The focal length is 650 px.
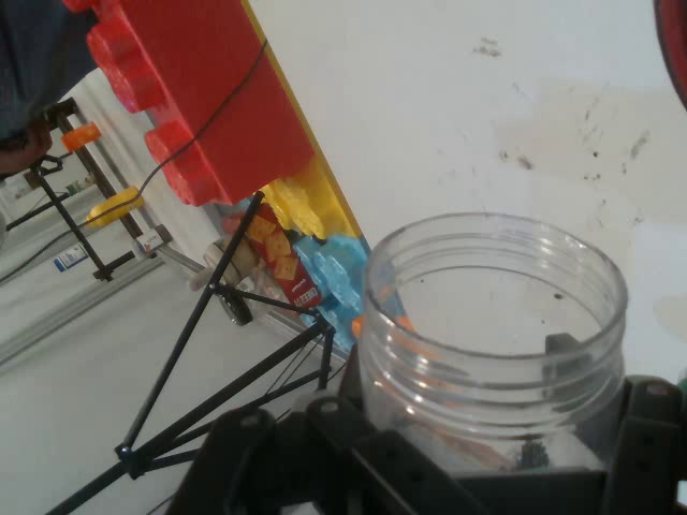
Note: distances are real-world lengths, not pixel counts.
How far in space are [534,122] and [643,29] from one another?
3.96 inches

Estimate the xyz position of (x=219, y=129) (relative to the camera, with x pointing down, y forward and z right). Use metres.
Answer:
(-0.168, 0.862, -0.168)

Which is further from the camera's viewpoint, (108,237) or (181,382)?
(108,237)

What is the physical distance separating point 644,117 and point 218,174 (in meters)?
0.62

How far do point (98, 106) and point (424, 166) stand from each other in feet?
4.35

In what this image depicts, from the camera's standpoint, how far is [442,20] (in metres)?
0.42

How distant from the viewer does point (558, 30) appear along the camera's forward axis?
1.153 feet

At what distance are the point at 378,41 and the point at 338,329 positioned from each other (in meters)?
0.75

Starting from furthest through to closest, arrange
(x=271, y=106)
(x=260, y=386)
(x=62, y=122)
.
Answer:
(x=62, y=122) > (x=260, y=386) > (x=271, y=106)

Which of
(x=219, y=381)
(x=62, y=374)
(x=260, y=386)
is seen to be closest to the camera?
(x=260, y=386)

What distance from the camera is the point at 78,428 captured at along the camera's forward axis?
1.91 meters

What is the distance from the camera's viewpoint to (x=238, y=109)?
86.9cm

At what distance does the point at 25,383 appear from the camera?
232.5 cm

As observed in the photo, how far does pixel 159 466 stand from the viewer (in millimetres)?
988

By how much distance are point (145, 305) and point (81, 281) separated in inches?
24.38

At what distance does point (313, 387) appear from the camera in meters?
1.33

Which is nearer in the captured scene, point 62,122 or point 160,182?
point 160,182

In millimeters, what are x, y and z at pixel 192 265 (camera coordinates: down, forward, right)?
(32, 2207, -523)

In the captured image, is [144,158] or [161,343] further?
[161,343]

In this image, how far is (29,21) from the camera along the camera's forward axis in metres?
0.90

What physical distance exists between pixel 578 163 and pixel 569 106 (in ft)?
0.12

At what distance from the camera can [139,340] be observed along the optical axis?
7.102 ft

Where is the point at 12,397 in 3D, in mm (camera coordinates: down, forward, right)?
(493, 2283, -1163)
